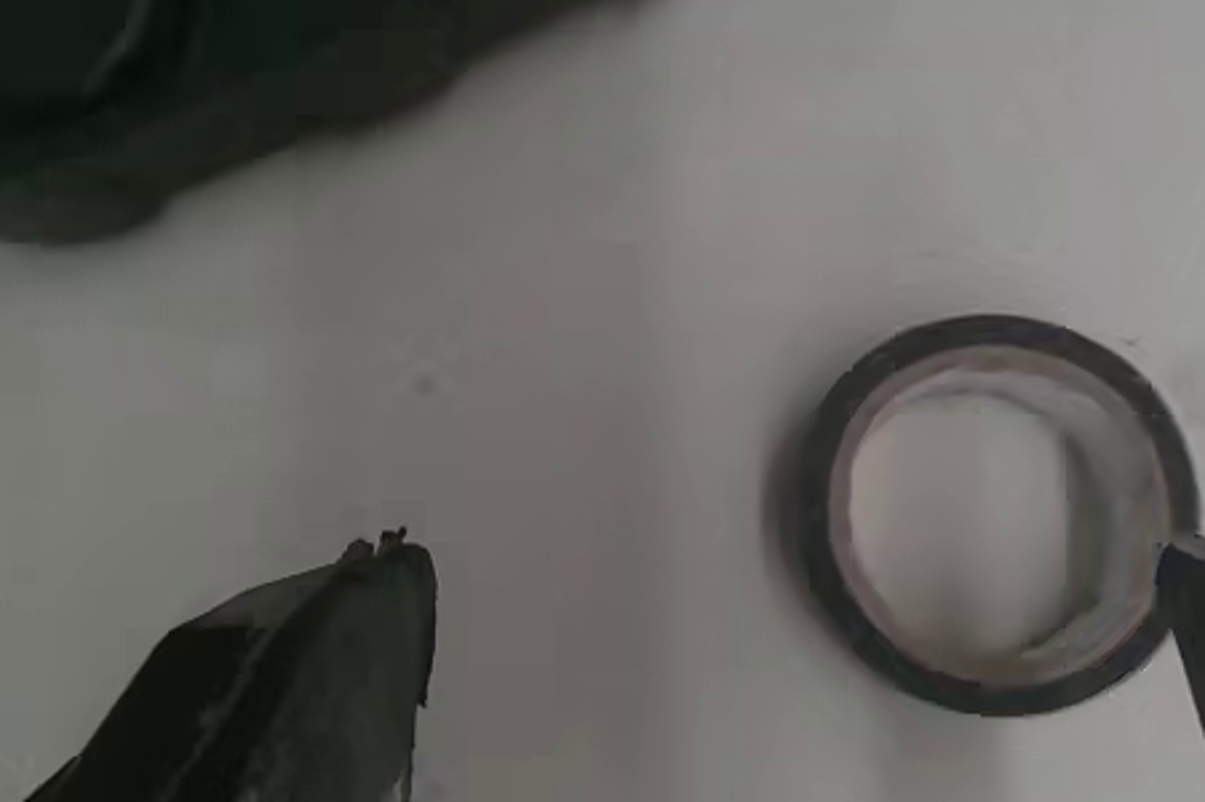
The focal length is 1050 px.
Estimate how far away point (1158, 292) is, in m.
0.148
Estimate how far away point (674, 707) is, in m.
0.135
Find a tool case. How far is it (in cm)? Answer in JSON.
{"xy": [121, 4], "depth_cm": 13.2}
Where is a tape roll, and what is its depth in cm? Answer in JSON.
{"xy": [1118, 431], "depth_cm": 13.4}
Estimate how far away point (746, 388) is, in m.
0.144
